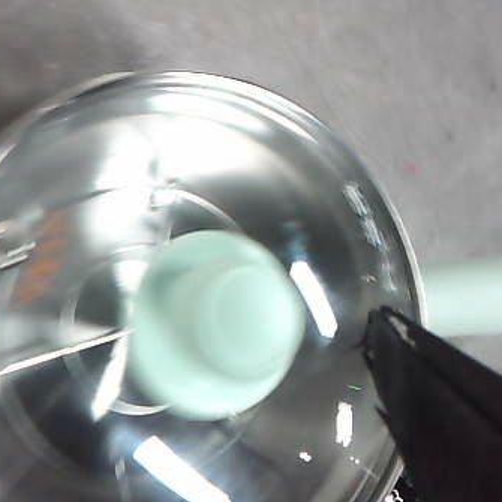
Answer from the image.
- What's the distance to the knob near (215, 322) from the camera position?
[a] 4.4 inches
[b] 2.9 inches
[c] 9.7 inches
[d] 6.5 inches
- d
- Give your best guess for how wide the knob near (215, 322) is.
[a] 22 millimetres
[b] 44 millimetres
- b
